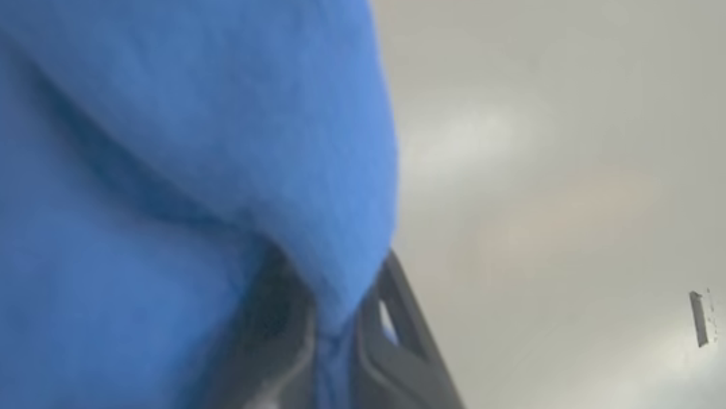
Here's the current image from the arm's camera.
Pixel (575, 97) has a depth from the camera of 27.0 centimetres.
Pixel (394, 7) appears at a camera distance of 21.1 centimetres.
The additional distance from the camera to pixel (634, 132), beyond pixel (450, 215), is 6.6 centimetres.
